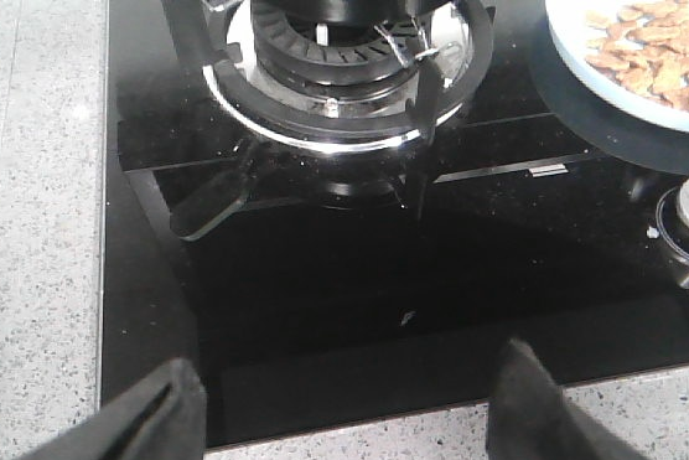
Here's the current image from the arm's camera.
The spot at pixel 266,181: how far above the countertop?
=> It's 0.0 inches up.
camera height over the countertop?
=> It's 10.8 inches up.
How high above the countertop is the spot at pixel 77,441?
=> It's 7.6 inches up.
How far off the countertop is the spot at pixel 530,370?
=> It's 7.0 inches up.
